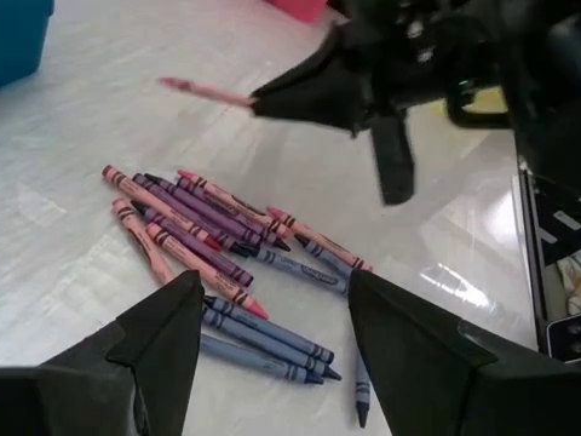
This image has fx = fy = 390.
Straight-line range from the fingertips to the blue-grey paper-wrapped crayon near column 216, row 346: 0.11 m.
The fingertips would draw even with the pink crayon near column 301, row 229 after a forward move of 0.17 m.
The side offset from the fingertips to the pink-red crayon near column 161, row 236 works out to 0.06 m to the left.
The forward distance from the fingertips along the gripper's pointing direction to the pink-red crayon near column 161, row 236 is 0.12 m.
Lining my fingers up with the pink crayon near column 301, row 229 takes a sideways move of 0.04 m to the right.
